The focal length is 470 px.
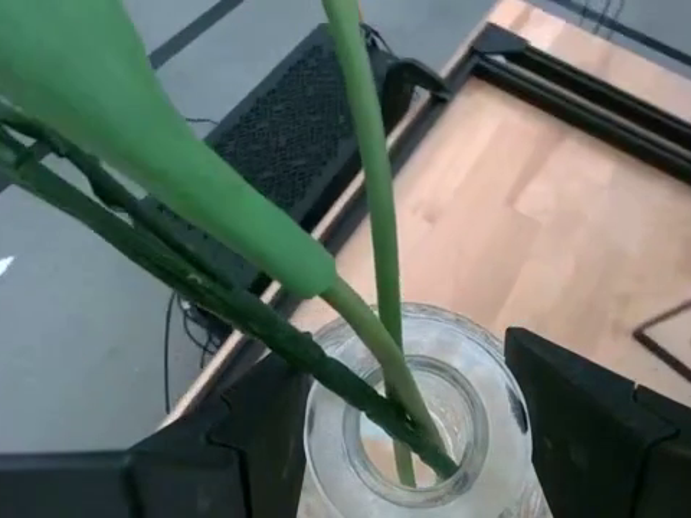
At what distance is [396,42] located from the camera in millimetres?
1817

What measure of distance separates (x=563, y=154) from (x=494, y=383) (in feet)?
1.626

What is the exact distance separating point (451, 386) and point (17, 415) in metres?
1.352

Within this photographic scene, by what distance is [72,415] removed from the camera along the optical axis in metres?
1.137

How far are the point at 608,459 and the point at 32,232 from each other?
1.586 metres

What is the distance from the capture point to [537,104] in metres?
0.550

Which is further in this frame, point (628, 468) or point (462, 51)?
point (462, 51)

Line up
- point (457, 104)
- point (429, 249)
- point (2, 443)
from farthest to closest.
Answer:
1. point (2, 443)
2. point (457, 104)
3. point (429, 249)

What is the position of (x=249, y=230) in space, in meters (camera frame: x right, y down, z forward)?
(-0.013, -0.004, 0.066)

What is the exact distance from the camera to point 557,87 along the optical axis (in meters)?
0.556

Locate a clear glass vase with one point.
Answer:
[333,449]

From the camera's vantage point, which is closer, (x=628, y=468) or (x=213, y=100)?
(x=628, y=468)

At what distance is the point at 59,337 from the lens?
1.219m

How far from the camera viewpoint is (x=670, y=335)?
0.431 meters

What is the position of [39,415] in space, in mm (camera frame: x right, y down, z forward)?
(-734, 376, 1133)

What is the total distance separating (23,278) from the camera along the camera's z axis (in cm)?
128.5

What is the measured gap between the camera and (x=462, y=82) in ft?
1.773

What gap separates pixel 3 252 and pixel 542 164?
1420 mm
